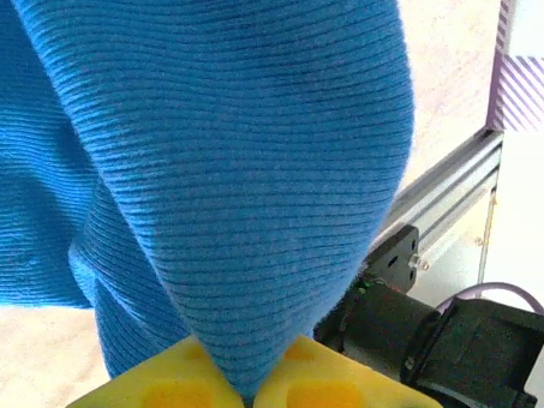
**How much is the distance from point x=112, y=25 to point x=285, y=265 (millimetres)?**
about 53mm

**What is the direct line distance between point x=69, y=346 and point x=290, y=192 (millimetres)?**
about 173mm

**Find the depth of point x=285, y=265. Use millimetres.**
about 77mm

**How far from the camera would you say point x=69, y=346 is (millimetres)?**
about 209mm

